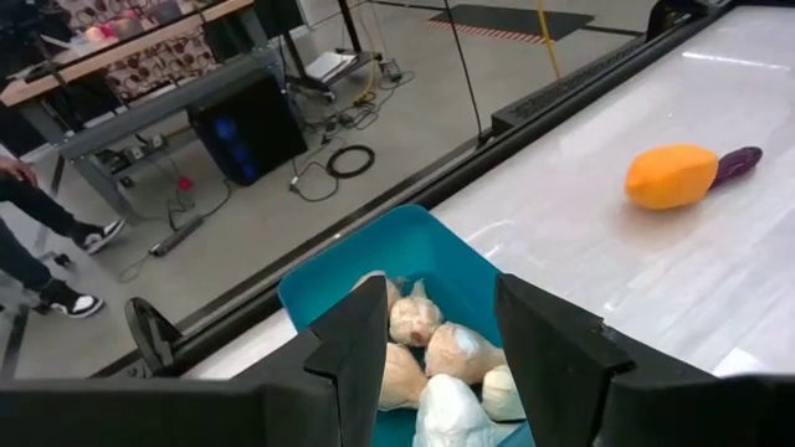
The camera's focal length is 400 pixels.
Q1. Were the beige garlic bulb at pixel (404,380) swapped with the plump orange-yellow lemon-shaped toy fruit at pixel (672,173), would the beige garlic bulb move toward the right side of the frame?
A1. Yes

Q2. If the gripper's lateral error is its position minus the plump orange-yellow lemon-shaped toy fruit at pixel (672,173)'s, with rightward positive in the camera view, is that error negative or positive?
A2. Negative

